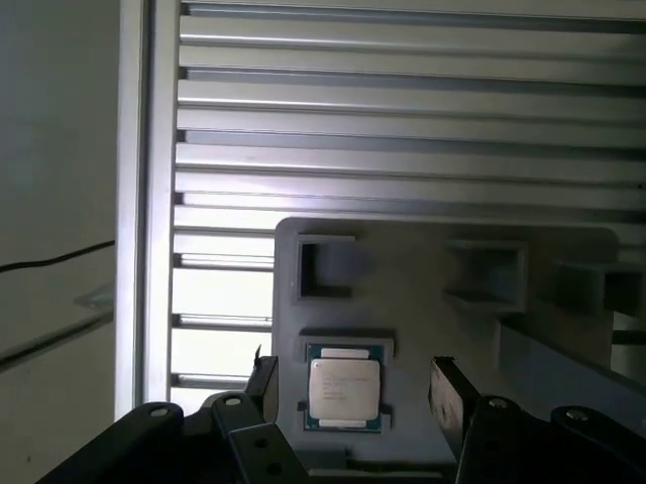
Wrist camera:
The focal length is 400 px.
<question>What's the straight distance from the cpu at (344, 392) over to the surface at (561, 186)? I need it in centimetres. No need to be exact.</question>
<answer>About 19cm.</answer>
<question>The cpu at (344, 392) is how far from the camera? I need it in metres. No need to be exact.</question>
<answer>About 0.24m.</answer>
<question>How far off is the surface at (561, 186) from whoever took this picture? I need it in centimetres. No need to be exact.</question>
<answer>About 25cm.</answer>
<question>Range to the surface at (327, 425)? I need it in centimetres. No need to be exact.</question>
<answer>About 24cm.</answer>
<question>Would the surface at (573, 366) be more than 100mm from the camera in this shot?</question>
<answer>Yes.</answer>
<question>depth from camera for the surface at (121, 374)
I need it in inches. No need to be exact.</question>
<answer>About 10in.</answer>
